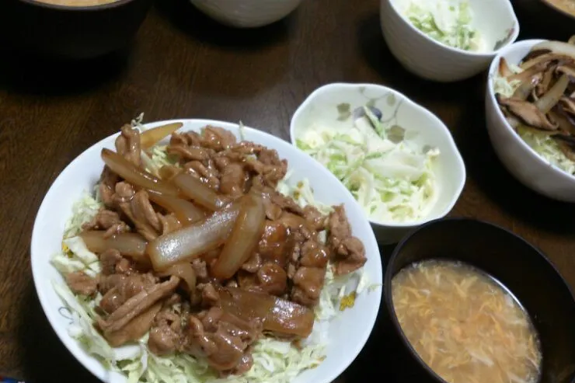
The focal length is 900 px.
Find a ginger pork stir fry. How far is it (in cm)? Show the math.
Position in the image: (207, 248)
Edges: (84, 225), (359, 267)
Size in the image = sqrt((359 - 84)^2 + (267 - 225)^2) = 278 px
Actual size: about 16.1 cm
Depth = focal length * actual size / size in the image = 900 * 16.1 / 278 = 52.1 cm
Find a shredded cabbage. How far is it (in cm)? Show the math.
Position in the image: (182, 364)
Edges: (58, 294), (326, 343)
Size in the image = sqrt((326 - 58)^2 + (343 - 294)^2) = 272 px
Actual size: about 15.2 cm
Depth = focal length * actual size / size in the image = 900 * 15.2 / 272 = 50.3 cm
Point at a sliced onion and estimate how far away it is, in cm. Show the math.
Position in the image: (268, 311)
Edges: (219, 295), (313, 326)
Size in the image = sqrt((313 - 219)^2 + (326 - 295)^2) = 99 px
Actual size: about 5.7 cm
Depth = focal length * actual size / size in the image = 900 * 5.7 / 99 = 51.8 cm
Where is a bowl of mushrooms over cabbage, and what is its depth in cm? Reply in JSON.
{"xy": [573, 123], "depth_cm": 70.5}
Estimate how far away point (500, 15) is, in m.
0.789
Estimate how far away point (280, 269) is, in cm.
53.1
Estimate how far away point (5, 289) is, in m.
0.540
